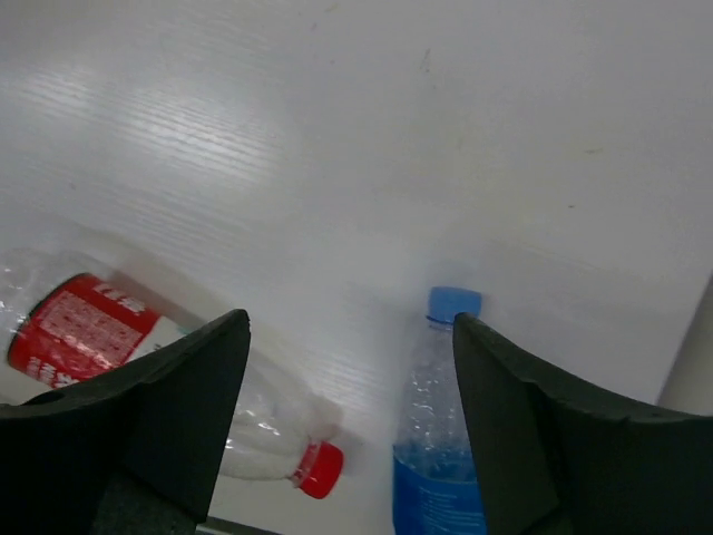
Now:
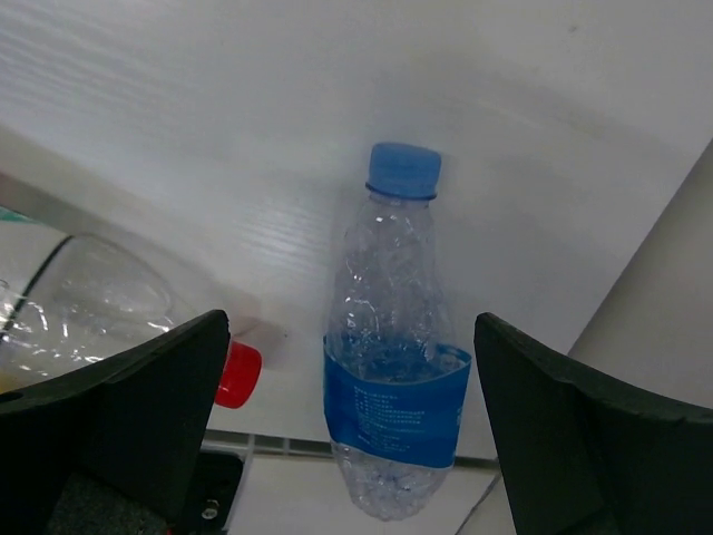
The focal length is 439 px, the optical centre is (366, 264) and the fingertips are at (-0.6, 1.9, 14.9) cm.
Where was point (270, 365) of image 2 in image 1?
[350, 470]
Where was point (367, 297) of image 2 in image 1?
[429, 404]
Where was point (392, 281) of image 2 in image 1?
[449, 391]
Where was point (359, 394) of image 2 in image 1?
[424, 494]
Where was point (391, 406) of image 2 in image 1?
[452, 506]
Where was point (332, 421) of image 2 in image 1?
[400, 529]
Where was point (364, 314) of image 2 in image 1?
[427, 418]
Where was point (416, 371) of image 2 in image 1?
[471, 475]
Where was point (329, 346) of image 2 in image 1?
[398, 451]
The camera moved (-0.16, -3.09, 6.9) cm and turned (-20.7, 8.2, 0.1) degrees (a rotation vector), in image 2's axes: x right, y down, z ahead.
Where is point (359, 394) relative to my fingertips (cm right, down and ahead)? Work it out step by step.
In image 1: (424, 494)
Lens distortion: small
Corrected for the turn = (424, 494) rotated by (20.7, -8.2, -0.1) degrees = (358, 316)
Shift in y = 316 − 394 = -78 px
Pixels from centre = 316 − 264 = 52 px
Depth = (focal length × move down − pixels from centre × move ahead) ÷ shift = (439 × (-3.09) − 52 × 6.9) ÷ (-78) = (-1356.51 − 358.8) ÷ (-78) = -1715.31 ÷ (-78) = 22.0 cm
Right of the camera = (x − centre x) × depth ÷ focal length = (359 − 366) × 22.0 ÷ 439 = -0.4 cm
Down from the camera = (y − centre y) × depth ÷ focal length = (394 − 264) × 22.0 ÷ 439 = 6.5 cm
From the fingertips = (right, down, depth) − fingertips = (-0.4, 6.5, 22.0) − (-0.6, 1.9, 14.9) = (0.2, 4.6, 7.1) cm
Would the fingertips close on that exact spot? no
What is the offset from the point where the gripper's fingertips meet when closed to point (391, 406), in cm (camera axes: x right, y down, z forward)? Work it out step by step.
In image 1: (452, 506)
Lens distortion: small
Corrected for the turn = (452, 506) rotated by (20.7, -8.2, -0.1) degrees = (382, 325)
Shift in y = 325 − 406 = -81 px
Pixels from centre = 325 − 264 = 61 px
Depth = (focal length × move down − pixels from centre × move ahead) ÷ shift = (439 × (-3.09) − 61 × 6.9) ÷ (-81) = (-1356.51 − 420.9) ÷ (-81) = -1777.41 ÷ (-81) = 21.9 cm
Right of the camera = (x − centre x) × depth ÷ focal length = (391 − 366) × 21.9 ÷ 439 = 1.2 cm
Down from the camera = (y − centre y) × depth ÷ focal length = (406 − 264) × 21.9 ÷ 439 = 7.1 cm
From the fingertips = (right, down, depth) − fingertips = (1.2, 7.1, 21.9) − (-0.6, 1.9, 14.9) = (1.8, 5.2, 7.0) cm
Would the fingertips close on that exact spot? no
